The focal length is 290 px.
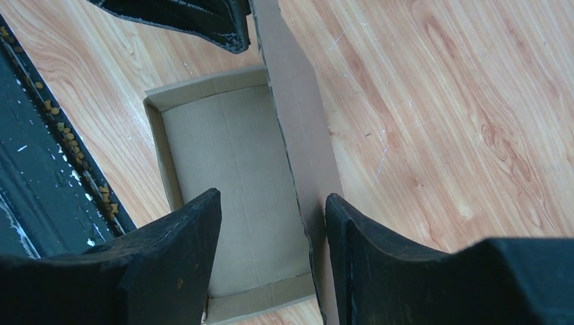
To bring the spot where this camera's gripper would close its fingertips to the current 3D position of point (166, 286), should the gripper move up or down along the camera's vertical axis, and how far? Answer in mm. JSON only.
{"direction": "down", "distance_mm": 17}

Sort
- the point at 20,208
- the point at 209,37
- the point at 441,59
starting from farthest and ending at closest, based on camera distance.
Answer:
the point at 441,59 → the point at 20,208 → the point at 209,37

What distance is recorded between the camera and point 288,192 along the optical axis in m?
0.29

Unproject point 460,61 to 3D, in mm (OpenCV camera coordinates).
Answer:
(188, -105, 306)

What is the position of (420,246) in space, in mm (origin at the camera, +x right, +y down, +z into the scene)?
(37, 23, 78)

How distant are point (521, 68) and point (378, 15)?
0.559 ft

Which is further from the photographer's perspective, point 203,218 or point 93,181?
point 93,181

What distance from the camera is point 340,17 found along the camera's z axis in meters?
0.29

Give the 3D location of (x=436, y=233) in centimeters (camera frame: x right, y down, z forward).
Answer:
(16.1, 7.7, 30.5)

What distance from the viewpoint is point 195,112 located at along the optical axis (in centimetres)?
27.7

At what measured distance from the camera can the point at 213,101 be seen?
27.8 cm

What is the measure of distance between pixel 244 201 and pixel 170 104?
0.11 metres

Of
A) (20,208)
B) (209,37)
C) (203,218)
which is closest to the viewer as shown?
(203,218)

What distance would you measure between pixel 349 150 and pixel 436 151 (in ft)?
0.31

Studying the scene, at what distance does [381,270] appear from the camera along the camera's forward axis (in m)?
0.06

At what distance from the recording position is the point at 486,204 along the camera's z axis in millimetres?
311

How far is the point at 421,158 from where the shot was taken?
30.2cm

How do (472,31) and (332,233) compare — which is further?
(472,31)

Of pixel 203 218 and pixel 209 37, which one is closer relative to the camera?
pixel 203 218

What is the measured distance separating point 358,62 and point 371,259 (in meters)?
0.26

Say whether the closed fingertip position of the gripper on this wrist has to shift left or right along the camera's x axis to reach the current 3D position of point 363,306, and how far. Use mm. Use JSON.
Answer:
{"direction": "right", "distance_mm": 27}

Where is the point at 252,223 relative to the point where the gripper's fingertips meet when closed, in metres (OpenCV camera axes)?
(-0.025, 0.043, 0.134)

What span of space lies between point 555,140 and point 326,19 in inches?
11.28

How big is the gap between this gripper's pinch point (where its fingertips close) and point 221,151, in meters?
0.14

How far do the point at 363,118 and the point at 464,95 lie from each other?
0.12 meters

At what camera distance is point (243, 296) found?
0.28 metres

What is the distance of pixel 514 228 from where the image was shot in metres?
0.32
